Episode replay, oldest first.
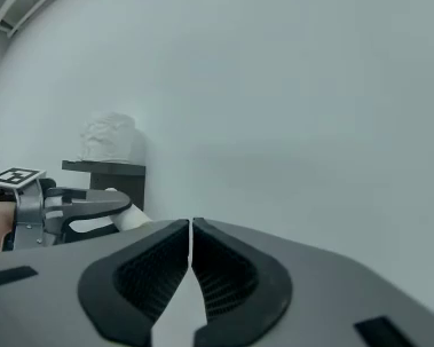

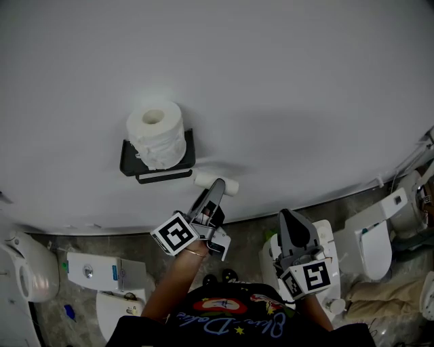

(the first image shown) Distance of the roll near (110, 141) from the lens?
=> approx. 270 mm
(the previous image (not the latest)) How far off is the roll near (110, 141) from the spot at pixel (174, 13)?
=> approx. 406 mm
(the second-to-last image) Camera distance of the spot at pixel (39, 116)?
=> approx. 443 mm
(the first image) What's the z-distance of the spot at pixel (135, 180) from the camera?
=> approx. 343 mm
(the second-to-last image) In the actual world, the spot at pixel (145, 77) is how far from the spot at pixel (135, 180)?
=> approx. 249 mm
